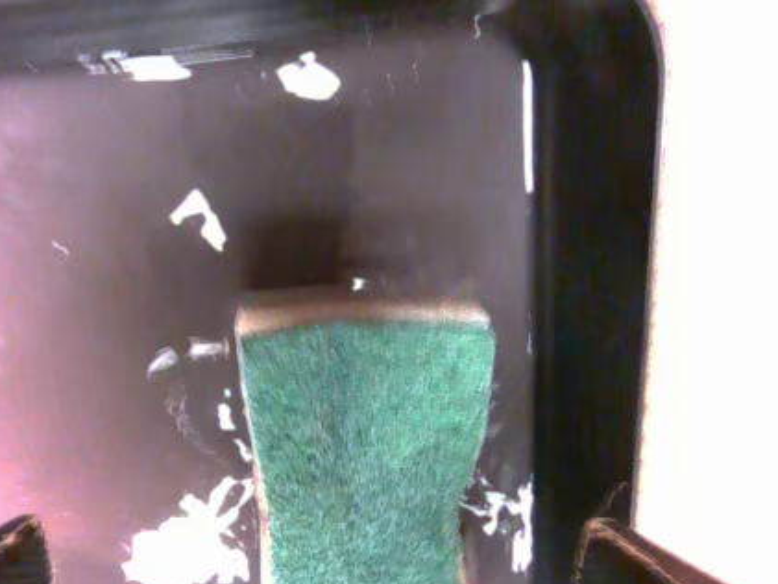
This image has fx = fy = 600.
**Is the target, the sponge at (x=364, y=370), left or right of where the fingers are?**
Right, as far as I can tell.

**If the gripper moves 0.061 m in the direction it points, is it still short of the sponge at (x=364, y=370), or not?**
nope

